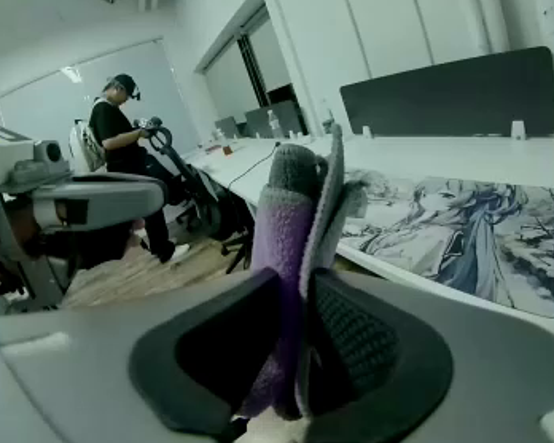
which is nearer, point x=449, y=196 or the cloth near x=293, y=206 cloth near x=293, y=206
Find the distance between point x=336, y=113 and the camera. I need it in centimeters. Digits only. 119.3
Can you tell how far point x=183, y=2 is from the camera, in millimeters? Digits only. 1974
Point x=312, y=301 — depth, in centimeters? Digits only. 11.0
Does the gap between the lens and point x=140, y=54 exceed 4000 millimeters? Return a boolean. False
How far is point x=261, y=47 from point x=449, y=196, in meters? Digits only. 1.913
